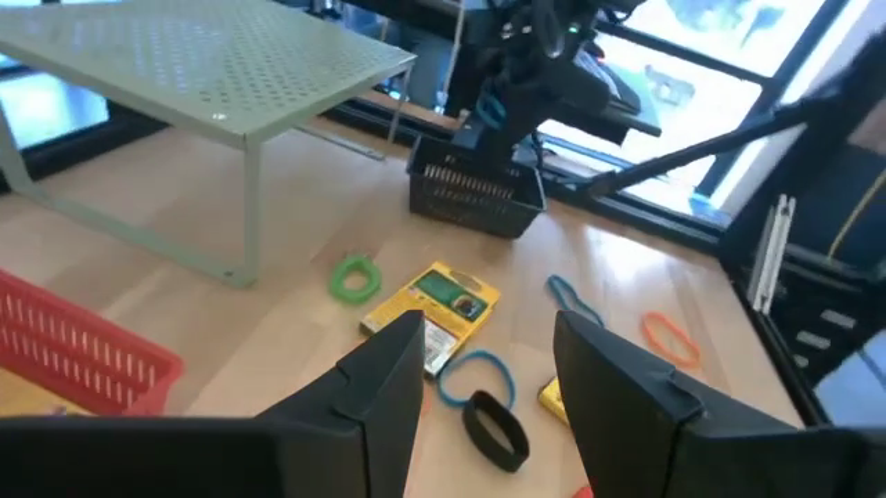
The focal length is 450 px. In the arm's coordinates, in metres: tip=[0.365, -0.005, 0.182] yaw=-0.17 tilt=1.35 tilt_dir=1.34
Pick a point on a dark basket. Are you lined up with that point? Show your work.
Dark basket: at (485, 198)
Where the gripper would land if lowered vertically: below the image
Offset right in the image: about 0.065 m
Offset up in the image: about 0.345 m
Image right, in the arm's axes = (cos(yaw), sin(yaw)) = (cos(-0.17), sin(-0.17)) = (0.986, -0.169)
Image up, in the arm's axes = (-sin(yaw), cos(yaw)) = (0.169, 0.986)
Move = offset right * image right + offset up * image up = 0.065 * (0.986, -0.169) + 0.345 * (0.169, 0.986) = (0.122, 0.329) m
Target = tip + move = (0.365, -0.005) + (0.122, 0.329) = (0.487, 0.324) m
Distance to move = sqrt(0.122^2 + 0.329^2) = 0.351 m
Lined up (within 0.02 m)? 0.351 >= 0.02, so no
